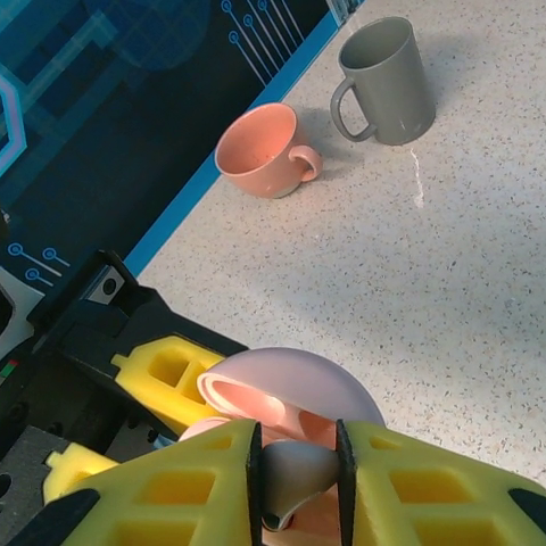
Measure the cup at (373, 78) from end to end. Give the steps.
Actual size ≈ 13.0 cm
Edge pixels: (359, 29), (393, 144)
Size in the image = √((393 − 359)² + (144 − 29)²) = 120 px
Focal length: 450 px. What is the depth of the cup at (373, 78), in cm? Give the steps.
Depth = focal length × actual size ÷ size in the image = 450 × 13.0 ÷ 120 = 48.8 cm
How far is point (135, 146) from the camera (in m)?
0.66
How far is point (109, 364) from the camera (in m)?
0.12
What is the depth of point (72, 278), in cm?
14.5
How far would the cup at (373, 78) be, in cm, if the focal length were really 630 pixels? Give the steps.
Depth = focal length × actual size ÷ size in the image = 630 × 13.0 ÷ 120 = 68.2 cm
